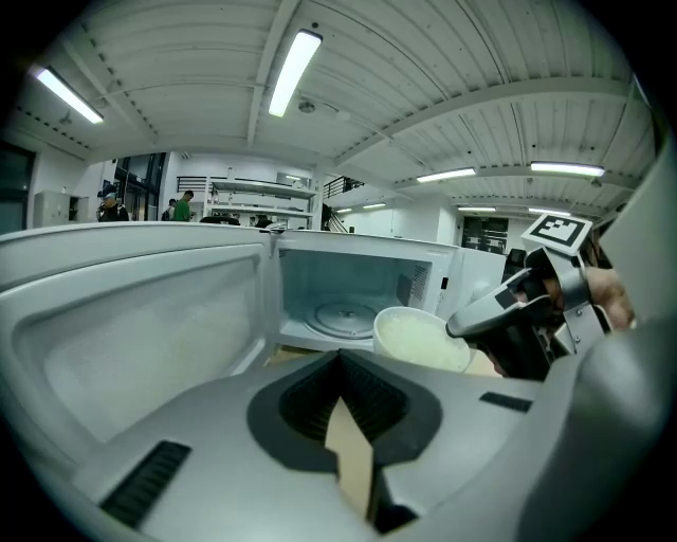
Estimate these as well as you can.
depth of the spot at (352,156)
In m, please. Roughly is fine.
2.9m
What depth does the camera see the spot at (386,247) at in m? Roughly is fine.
0.3m
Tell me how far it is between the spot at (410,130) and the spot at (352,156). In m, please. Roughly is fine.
1.3m
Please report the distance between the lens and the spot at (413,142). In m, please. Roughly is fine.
2.3m
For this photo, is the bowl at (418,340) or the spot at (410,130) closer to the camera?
the bowl at (418,340)
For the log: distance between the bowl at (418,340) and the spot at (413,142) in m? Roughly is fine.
3.5m
